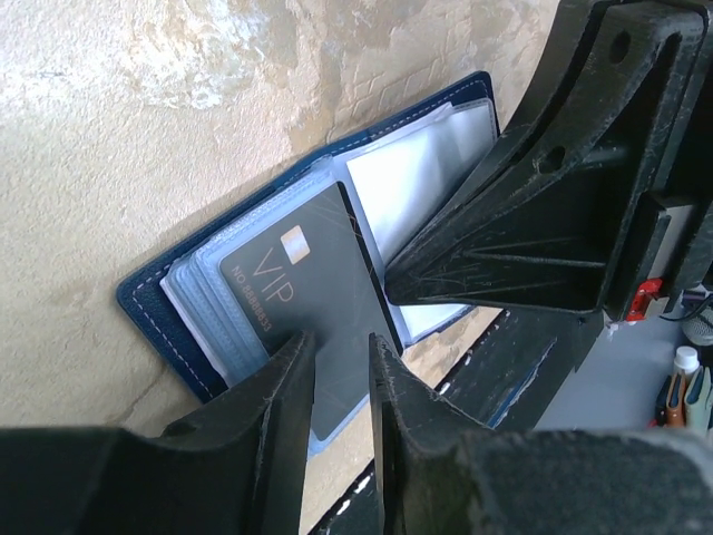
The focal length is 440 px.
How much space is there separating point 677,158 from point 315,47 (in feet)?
0.404

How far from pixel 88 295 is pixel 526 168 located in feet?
0.445

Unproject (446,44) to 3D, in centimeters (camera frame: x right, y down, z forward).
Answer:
(3.8, -10.4, 19.7)

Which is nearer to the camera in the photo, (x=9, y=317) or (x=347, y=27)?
(x=9, y=317)

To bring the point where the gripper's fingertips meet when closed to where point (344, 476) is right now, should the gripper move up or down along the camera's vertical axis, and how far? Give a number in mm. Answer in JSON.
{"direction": "down", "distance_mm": 70}

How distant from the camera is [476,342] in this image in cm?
26.2

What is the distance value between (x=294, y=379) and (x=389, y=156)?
0.321ft

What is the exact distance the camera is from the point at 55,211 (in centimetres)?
10.7

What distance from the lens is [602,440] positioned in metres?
0.033

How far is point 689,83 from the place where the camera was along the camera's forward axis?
11.1 cm

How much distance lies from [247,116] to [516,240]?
0.336 ft

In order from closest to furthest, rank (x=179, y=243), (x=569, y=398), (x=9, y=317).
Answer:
(x=9, y=317), (x=179, y=243), (x=569, y=398)

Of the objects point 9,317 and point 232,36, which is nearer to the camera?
point 9,317

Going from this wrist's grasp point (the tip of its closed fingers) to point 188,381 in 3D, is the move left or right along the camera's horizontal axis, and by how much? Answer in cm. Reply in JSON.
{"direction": "left", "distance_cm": 4.5}

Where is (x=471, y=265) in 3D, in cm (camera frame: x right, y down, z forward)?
(4.1, -0.2, 16.4)

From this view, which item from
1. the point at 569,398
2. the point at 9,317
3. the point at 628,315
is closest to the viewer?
the point at 9,317

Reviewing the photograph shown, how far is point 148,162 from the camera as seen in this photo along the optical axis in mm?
120

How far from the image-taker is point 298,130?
15.1 centimetres

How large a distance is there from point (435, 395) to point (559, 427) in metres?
0.331

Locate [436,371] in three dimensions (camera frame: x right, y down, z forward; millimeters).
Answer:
(40, 55, 237)

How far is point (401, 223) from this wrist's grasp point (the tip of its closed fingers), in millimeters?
59

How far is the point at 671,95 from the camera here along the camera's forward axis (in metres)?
0.113

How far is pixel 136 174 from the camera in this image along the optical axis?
0.118 metres

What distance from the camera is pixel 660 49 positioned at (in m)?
0.106

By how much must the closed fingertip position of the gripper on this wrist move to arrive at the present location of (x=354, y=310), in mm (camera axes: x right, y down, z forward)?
(5, -9, 21)

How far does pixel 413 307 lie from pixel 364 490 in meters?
0.093

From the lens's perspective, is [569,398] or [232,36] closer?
[232,36]
